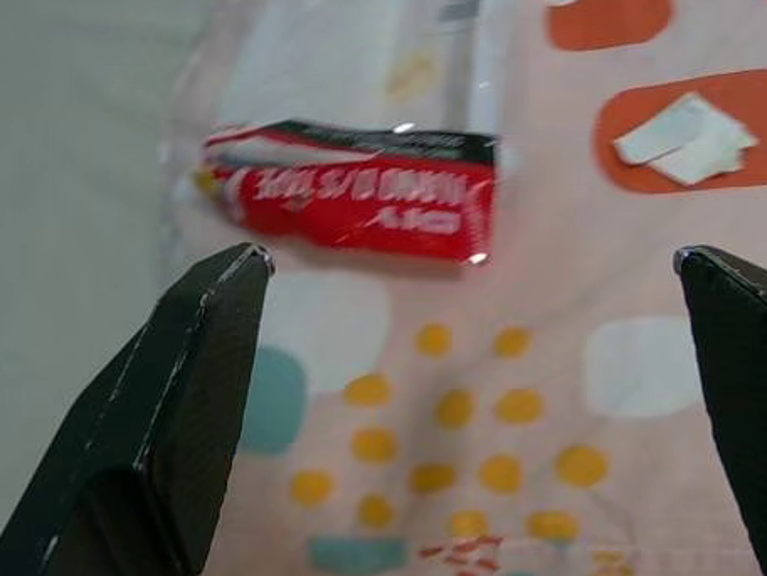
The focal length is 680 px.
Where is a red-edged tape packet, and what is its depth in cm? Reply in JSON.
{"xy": [379, 191], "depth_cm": 23.7}
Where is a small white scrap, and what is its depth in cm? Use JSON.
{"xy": [692, 142], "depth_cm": 23.8}
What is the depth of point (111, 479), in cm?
6.4
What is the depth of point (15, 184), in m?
0.51
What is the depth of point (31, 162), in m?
0.52
